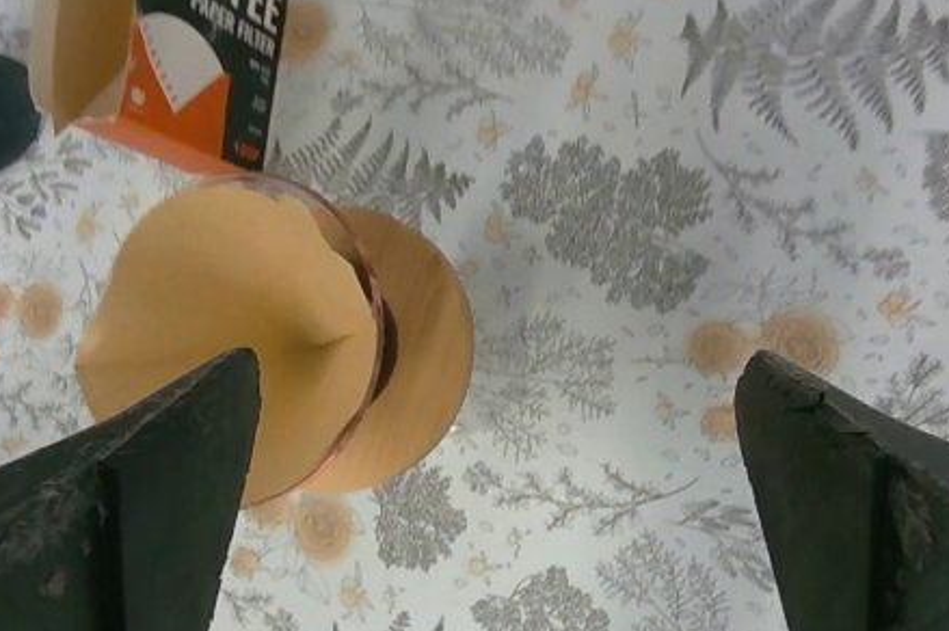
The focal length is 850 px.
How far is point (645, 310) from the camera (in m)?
0.464
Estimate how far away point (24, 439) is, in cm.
57.2
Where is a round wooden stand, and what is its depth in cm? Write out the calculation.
Position in the image: (403, 428)
Edges: (380, 482), (413, 231)
Span in pixels = √((413 − 380)² + (482 − 231)²) = 253 px
True span ≈ 10.3 cm
Distance = focal length × true span / span in pixels = 850 × 10.3 / 253 = 34.6 cm
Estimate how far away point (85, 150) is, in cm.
59.4
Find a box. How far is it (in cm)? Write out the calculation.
Position in the image: (156, 20)
Edges: (34, 0), (278, 56)
Span in pixels = √((278 − 34)² + (56 − 0)²) = 250 px
True span ≈ 14.4 cm
Distance = focal length × true span / span in pixels = 850 × 14.4 / 250 = 49.0 cm
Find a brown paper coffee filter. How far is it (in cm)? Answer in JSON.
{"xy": [230, 266], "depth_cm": 31.3}
